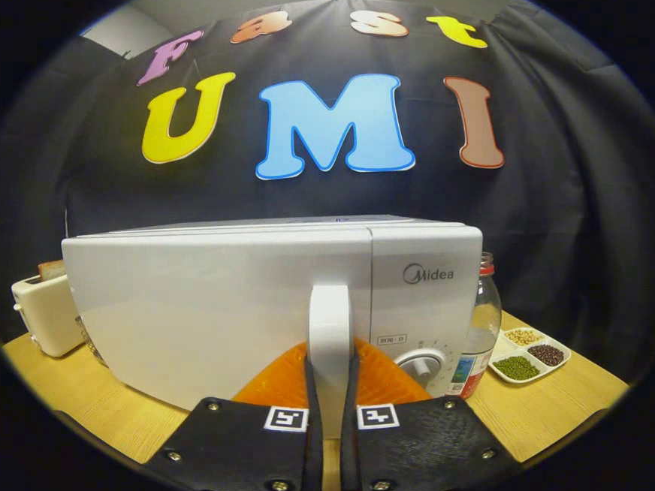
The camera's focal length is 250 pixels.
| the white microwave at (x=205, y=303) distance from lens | 5.2 in |
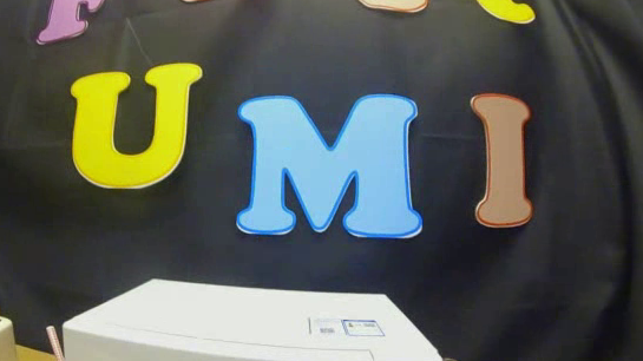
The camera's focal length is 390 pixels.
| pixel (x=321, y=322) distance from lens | 17.0 in |
